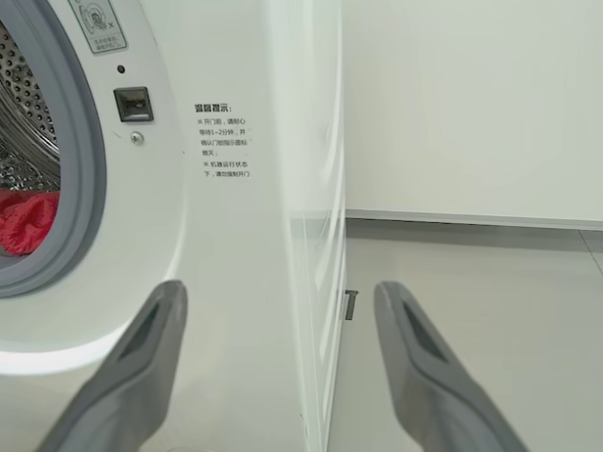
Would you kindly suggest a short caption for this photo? Gripper beside an open front-loading washer
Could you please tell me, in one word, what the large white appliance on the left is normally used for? Laundry
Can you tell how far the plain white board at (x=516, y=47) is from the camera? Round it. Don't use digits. Seventy-six centimetres
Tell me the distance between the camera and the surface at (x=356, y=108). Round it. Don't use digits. Eighty-four centimetres
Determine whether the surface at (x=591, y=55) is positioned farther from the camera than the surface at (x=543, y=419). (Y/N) Y
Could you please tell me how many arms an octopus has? An octopus has eight arms.
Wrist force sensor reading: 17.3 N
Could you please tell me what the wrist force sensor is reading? The wrist force sensor is reading 17.3 N.
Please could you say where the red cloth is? The red cloth is inside the metal drum at the left edge of the photo.
